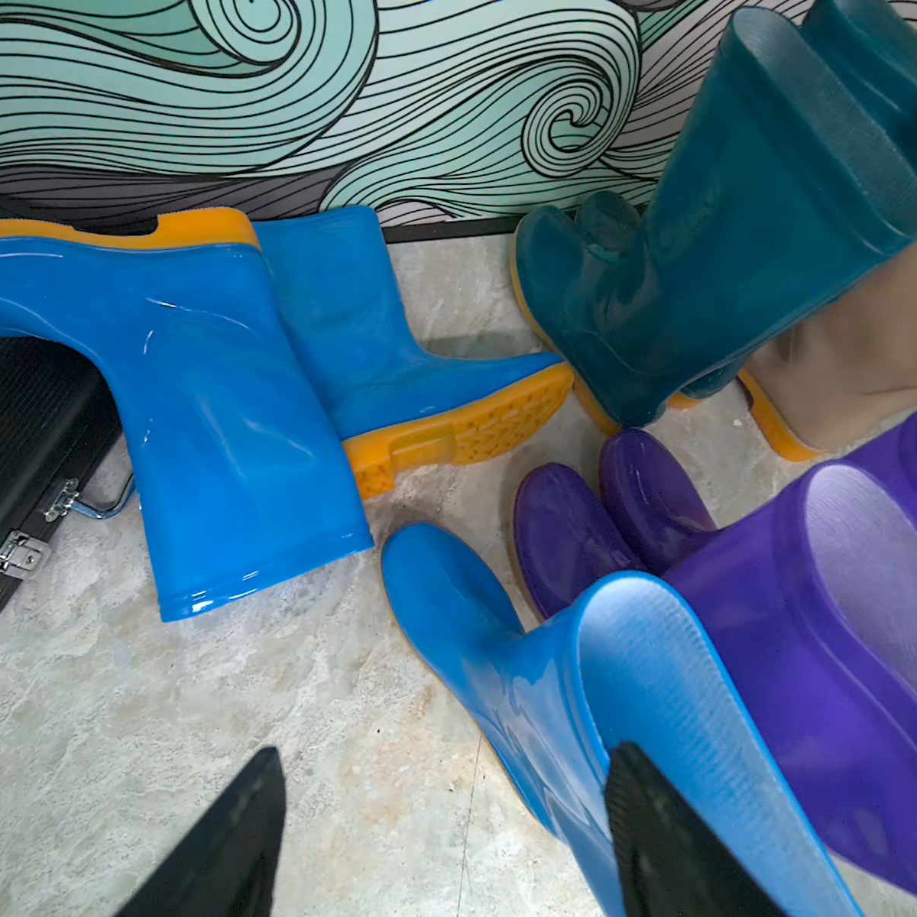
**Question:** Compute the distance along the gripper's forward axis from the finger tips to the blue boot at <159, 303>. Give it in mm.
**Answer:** 330

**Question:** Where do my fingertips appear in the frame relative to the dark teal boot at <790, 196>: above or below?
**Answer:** below

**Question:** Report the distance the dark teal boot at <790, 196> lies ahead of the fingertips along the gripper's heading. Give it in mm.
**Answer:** 253

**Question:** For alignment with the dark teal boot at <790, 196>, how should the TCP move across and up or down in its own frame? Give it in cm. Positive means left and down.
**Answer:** -18.9, -8.6

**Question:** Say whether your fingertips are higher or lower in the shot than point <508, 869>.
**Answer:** higher

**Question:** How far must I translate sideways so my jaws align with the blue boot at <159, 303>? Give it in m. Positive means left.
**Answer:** +0.213

